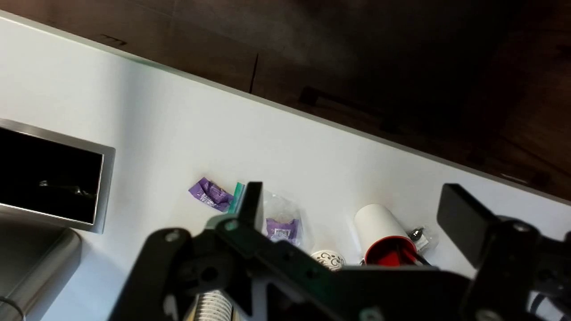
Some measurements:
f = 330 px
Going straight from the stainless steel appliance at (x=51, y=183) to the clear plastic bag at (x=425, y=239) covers 71.3 centimetres.
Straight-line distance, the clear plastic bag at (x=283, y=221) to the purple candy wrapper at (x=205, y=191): 15.8 centimetres.
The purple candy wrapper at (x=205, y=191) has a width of 3.9 centimetres.
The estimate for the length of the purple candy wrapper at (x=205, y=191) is 7.2 centimetres.
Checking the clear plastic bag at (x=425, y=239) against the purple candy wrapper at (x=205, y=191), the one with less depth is the purple candy wrapper.
